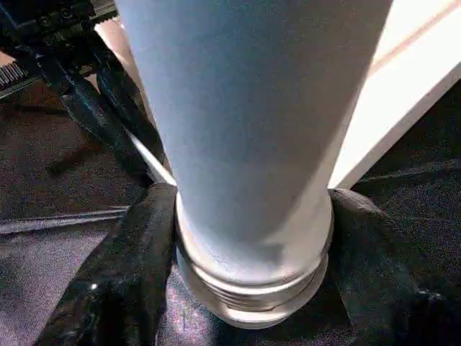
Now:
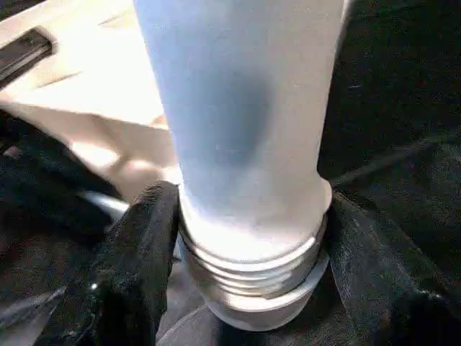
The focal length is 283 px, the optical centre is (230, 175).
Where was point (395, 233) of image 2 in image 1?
on the gripper
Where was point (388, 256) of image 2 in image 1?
on the gripper
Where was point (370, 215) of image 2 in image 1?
on the gripper
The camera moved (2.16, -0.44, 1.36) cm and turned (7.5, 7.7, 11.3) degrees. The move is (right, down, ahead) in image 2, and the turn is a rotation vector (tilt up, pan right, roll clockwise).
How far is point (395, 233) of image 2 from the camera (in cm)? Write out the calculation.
Same point in image 1: it moves with the camera, so can't triangulate
Depth ≈ 6.4 cm
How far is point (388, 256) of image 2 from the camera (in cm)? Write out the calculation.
Same point in image 1: it moves with the camera, so can't triangulate
Depth ≈ 5.9 cm
